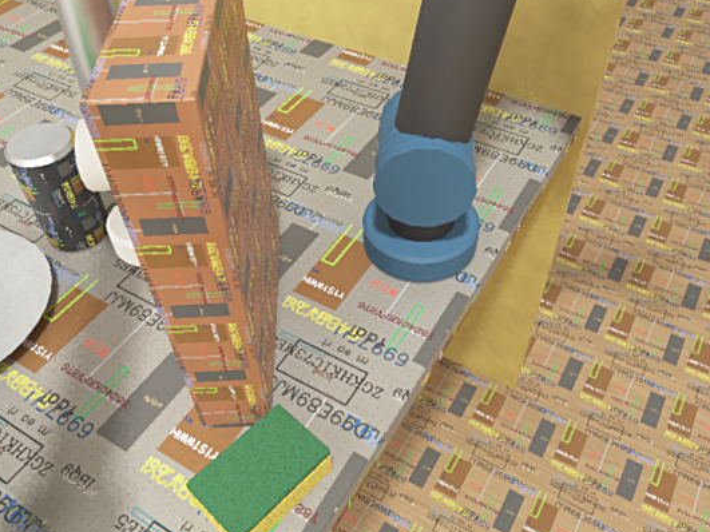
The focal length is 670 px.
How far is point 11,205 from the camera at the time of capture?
0.756 metres

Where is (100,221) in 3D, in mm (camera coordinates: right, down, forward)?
(-265, -47, 698)

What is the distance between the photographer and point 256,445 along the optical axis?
51.3cm

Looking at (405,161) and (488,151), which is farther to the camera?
(488,151)

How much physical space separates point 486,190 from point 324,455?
1.236 ft

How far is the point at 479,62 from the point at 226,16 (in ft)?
0.640

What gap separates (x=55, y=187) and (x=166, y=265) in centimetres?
29.1

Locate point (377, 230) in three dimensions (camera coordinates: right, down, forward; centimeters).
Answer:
(2.3, -3.5, 66.4)

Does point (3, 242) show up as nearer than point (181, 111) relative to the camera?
No

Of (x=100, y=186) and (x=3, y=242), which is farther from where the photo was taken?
(x=3, y=242)

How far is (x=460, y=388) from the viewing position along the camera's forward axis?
4.295 ft

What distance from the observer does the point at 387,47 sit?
930 millimetres

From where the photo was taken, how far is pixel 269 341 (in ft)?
1.881

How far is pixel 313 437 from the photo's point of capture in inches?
20.34

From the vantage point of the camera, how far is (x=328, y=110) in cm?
86.5

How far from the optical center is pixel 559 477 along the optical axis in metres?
1.182

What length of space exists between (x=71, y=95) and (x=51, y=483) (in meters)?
0.566
